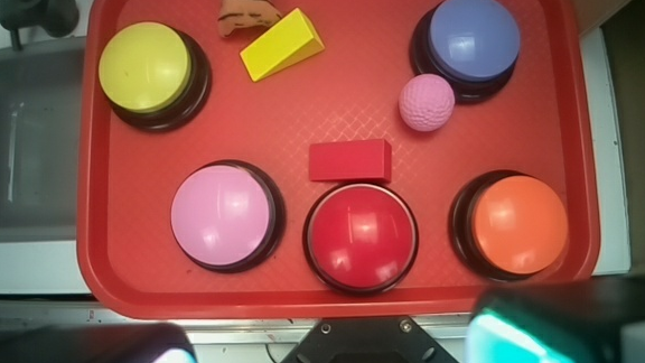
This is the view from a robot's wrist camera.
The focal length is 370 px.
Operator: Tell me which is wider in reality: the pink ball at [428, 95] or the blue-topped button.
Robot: The blue-topped button.
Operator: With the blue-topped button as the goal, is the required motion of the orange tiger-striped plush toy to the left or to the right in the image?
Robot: Right.
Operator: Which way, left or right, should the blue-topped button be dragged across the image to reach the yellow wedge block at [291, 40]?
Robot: Left.
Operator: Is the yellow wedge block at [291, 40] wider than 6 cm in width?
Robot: No.
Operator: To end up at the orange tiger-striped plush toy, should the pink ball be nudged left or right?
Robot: Left.
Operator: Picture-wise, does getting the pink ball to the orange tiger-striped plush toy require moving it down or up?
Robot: Up.
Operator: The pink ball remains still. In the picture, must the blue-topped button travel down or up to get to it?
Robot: Down.
